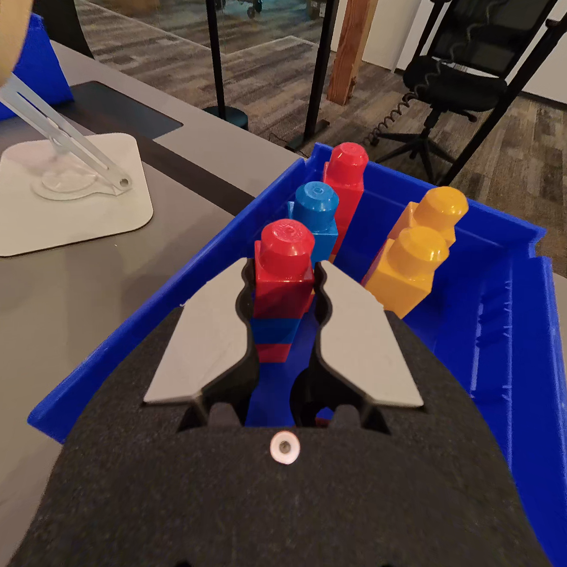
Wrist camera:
As for the spot at 303,122 and the spot at 120,384, the farther away is the spot at 303,122.
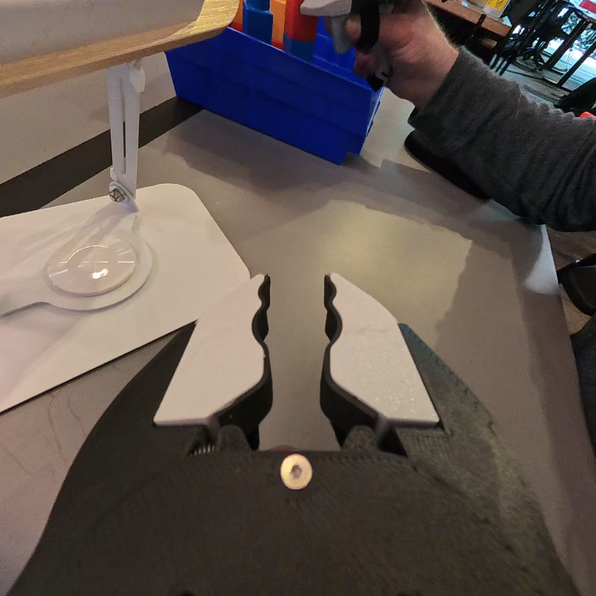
As for the spot at 179,36 and the spot at 390,20, the farther away is the spot at 390,20.
